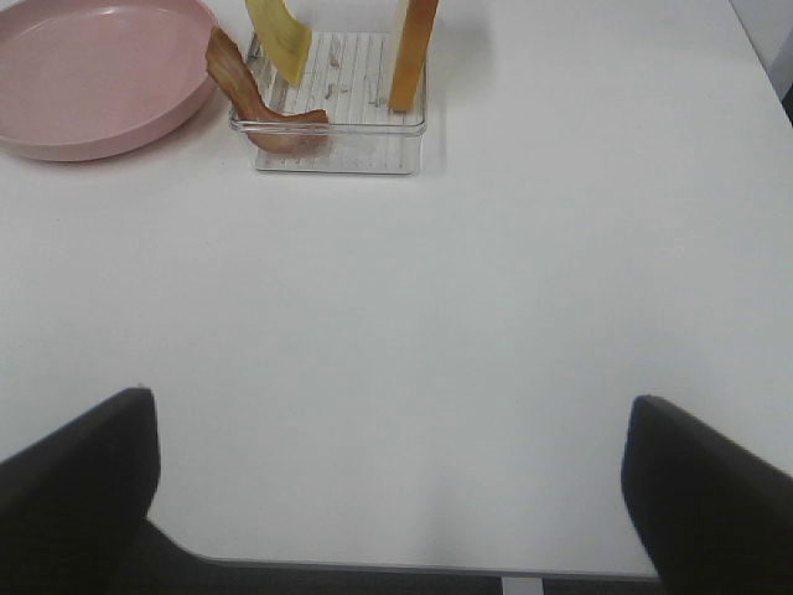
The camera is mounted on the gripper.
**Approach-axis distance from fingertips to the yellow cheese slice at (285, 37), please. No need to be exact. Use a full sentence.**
In the gripper's forward direction, the gap from the tips to the yellow cheese slice at (285, 37) measures 0.43 metres.

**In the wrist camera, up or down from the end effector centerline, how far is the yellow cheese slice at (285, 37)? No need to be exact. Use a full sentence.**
Viewed through the wrist-mounted camera, the yellow cheese slice at (285, 37) is displaced vertically from the gripper's boresight by 0.07 metres up.

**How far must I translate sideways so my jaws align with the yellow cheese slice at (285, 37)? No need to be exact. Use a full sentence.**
Laterally, the yellow cheese slice at (285, 37) lies away from the gripper tips by 0.08 metres left.

